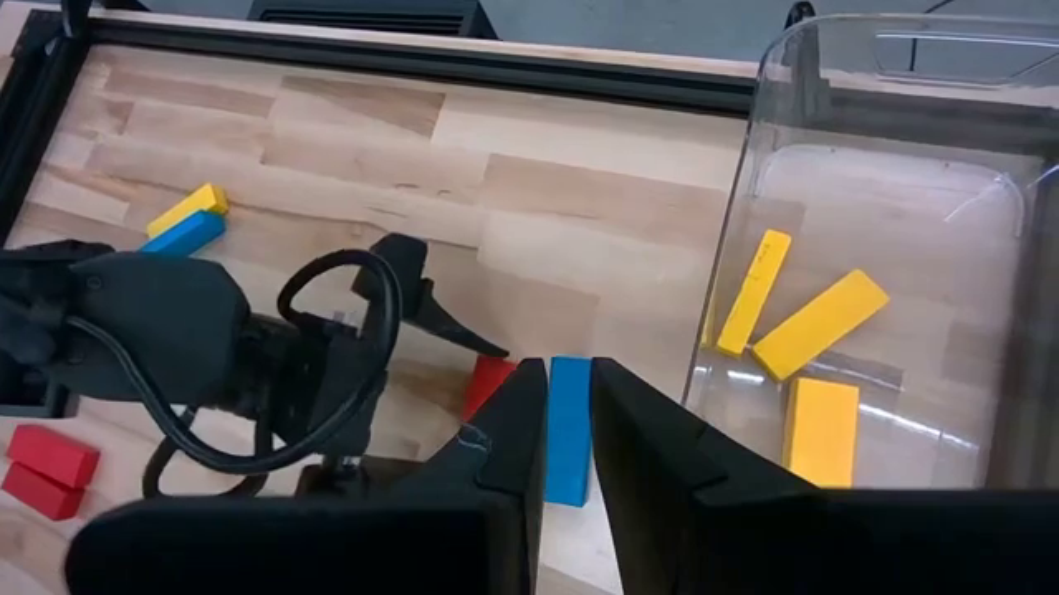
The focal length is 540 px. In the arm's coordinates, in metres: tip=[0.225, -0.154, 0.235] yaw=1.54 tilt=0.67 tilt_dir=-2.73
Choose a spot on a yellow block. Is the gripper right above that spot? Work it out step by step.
Yellow block: pixel (844, 306)
Spot straight below the gripper: (672, 409)
Gap right in the image: about 0.100 m
Gap up in the image: about 0.056 m
Image right, in the arm's axes = (cos(yaw), sin(yaw)) = (cos(1.54), sin(1.54)) = (0.031, 1.000)
Image up, in the arm's axes = (-sin(yaw), cos(yaw)) = (-1.000, 0.031)
Move = gap right * image right + gap up * image up = 0.100 * (0.031, 1.000) + 0.056 * (-1.000, 0.031) = (-0.053, 0.102) m
Target = tip + move = (0.225, -0.154) + (-0.053, 0.102) = (0.172, -0.052) m
Length of the move = sqrt((-0.053)^2 + 0.102^2) = 0.115 m
Lined up (within 0.02 m)? 0.115 >= 0.02, so no
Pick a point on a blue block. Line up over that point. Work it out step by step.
Blue block: pixel (571, 369)
Spot straight below the gripper: (672, 409)
Gap right in the image: about -0.060 m
Gap up in the image: about 0.025 m
Image right, in the arm's axes = (cos(yaw), sin(yaw)) = (cos(1.54), sin(1.54)) = (0.031, 1.000)
Image up, in the arm's axes = (-sin(yaw), cos(yaw)) = (-1.000, 0.031)
Move = gap right * image right + gap up * image up = -0.060 * (0.031, 1.000) + 0.025 * (-1.000, 0.031) = (-0.027, -0.059) m
Target = tip + move = (0.225, -0.154) + (-0.027, -0.059) = (0.198, -0.213) m
Length of the move = sqrt((-0.027)^2 + (-0.059)^2) = 0.065 m
Lined up before the move (within 0.02 m)? 0.065 >= 0.02, so no
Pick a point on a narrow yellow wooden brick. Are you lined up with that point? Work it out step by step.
Narrow yellow wooden brick: pixel (821, 407)
Spot straight below the gripper: (672, 409)
Gap right in the image: about 0.080 m
Gap up in the image: about -0.001 m
Image right, in the arm's axes = (cos(yaw), sin(yaw)) = (cos(1.54), sin(1.54)) = (0.031, 1.000)
Image up, in the arm's axes = (-sin(yaw), cos(yaw)) = (-1.000, 0.031)
Move = gap right * image right + gap up * image up = 0.080 * (0.031, 1.000) + (-0.001) * (-1.000, 0.031) = (0.003, 0.080) m
Target = tip + move = (0.225, -0.154) + (0.003, 0.080) = (0.228, -0.074) m
Length of the move = sqrt(0.003^2 + 0.080^2) = 0.080 m
Lined up (within 0.02 m)? 0.080 >= 0.02, so no
